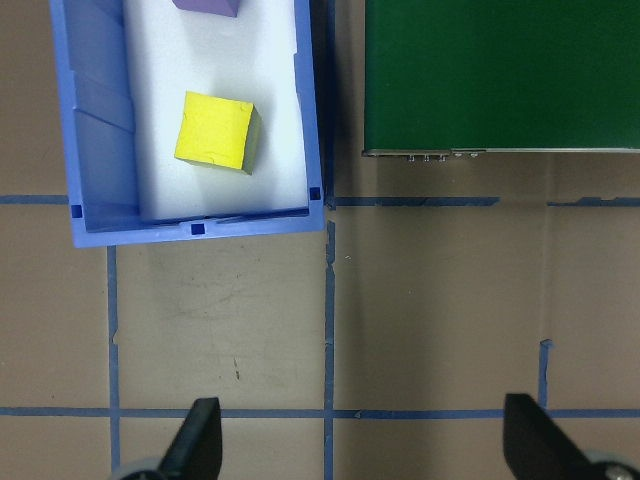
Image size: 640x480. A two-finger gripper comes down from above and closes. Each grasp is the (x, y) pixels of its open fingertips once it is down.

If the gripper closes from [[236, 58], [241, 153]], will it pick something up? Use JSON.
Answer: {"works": false, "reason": "finger_hits_object"}

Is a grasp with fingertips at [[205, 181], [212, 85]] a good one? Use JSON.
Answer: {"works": true}

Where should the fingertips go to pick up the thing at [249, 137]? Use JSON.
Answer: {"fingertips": [[183, 165], [258, 106]]}

